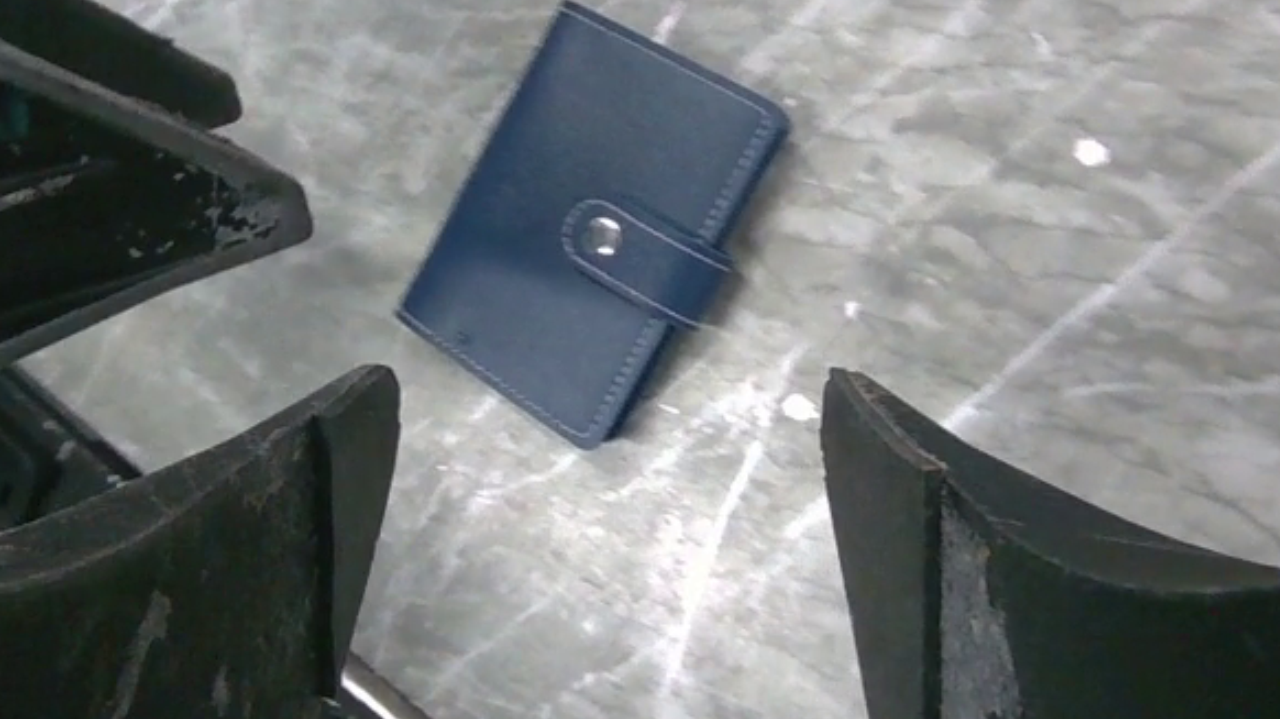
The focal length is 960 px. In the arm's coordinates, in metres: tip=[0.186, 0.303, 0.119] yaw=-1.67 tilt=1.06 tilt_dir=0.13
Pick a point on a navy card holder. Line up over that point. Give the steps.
Navy card holder: at (577, 260)
Where the gripper would land: (780, 403)
Gap right in the picture ≈ -0.049 m
Gap up in the picture ≈ 0.037 m
Picture right, in the arm's axes = (cos(yaw), sin(yaw)) = (cos(-1.67), sin(-1.67)) = (-0.099, -0.995)
Picture up, in the arm's axes = (-sin(yaw), cos(yaw)) = (0.995, -0.099)
Move = gap right · picture right + gap up · picture up = -0.049 · (-0.099, -0.995) + 0.037 · (0.995, -0.099) = (0.042, 0.045) m
New position = tip + move = (0.186, 0.303) + (0.042, 0.045) = (0.228, 0.348) m
Distance to move = √(0.042² + 0.045²) = 0.062 m
Lined up already (within 0.02 m)? 0.062 ≥ 0.02, so no
